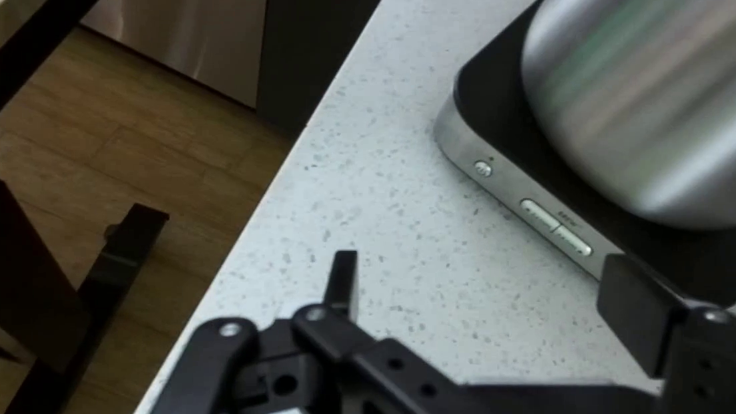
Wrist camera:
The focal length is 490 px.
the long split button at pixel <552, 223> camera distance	23.3 centimeters.
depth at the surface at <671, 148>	19.6 centimeters.
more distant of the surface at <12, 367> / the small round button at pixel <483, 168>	The surface at <12, 367>.
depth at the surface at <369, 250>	22.3 centimeters.
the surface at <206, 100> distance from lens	130.8 centimeters.
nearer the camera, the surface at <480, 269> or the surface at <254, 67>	The surface at <480, 269>.
